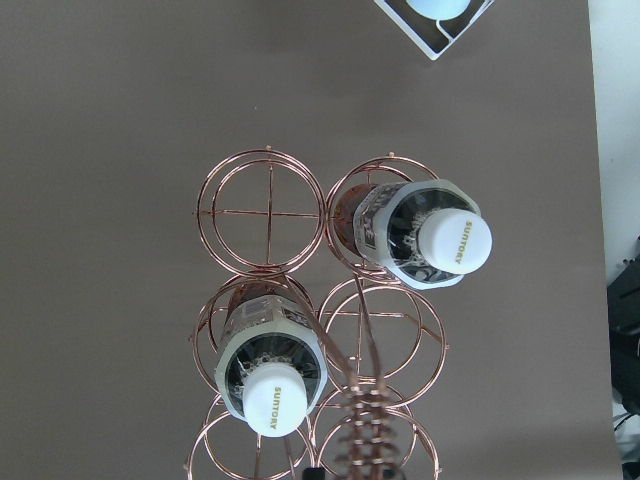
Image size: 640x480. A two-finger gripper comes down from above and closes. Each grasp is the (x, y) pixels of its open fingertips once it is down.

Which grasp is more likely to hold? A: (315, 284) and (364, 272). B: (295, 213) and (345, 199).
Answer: B

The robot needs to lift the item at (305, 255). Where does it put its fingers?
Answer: [[305, 200], [332, 192]]

